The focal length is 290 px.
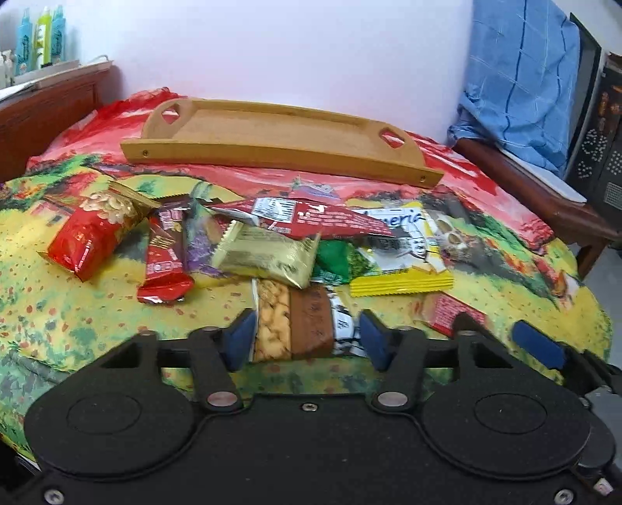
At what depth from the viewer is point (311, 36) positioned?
1.878ft

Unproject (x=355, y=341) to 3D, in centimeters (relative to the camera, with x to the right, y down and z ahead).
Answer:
(2.6, 5.3, 15.4)

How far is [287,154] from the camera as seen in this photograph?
0.294 metres

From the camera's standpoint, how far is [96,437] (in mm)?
37

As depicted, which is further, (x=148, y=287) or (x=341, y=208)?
(x=341, y=208)

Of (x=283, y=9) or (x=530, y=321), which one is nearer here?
(x=530, y=321)

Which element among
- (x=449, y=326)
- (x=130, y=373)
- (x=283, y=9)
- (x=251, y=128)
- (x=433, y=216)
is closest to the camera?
(x=130, y=373)

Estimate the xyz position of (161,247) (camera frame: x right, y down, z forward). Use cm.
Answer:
(-9.5, 0.2, 17.1)

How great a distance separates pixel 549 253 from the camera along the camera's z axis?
1.054ft

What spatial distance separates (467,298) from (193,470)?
0.226 m

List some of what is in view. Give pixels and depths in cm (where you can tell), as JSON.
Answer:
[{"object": "wooden tray", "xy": [271, 136], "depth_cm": 37.4}, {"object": "gold packet", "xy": [268, 256], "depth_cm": 18.1}, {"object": "red nut bag", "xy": [93, 232], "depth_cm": 15.0}, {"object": "brown peanut bar", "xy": [295, 322], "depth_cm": 16.2}, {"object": "dark wooden cabinet", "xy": [46, 113]}]

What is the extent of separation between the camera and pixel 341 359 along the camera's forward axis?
0.520 feet

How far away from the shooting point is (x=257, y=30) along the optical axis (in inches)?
21.63

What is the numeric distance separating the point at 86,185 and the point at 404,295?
31.8cm

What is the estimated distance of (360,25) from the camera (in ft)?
1.824

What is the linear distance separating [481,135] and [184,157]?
0.747 metres

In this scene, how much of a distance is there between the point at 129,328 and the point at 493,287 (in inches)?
11.29

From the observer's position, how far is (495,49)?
0.521m
